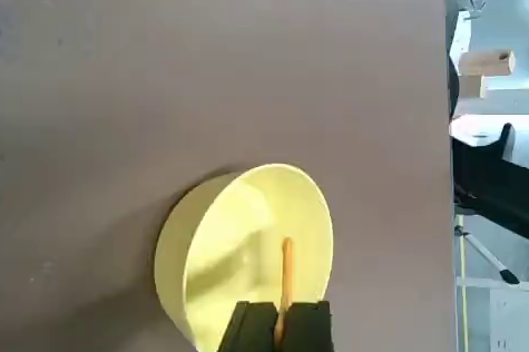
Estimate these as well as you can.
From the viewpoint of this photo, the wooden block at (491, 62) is 198.8 cm away.
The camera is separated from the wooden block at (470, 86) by 178.2 cm.
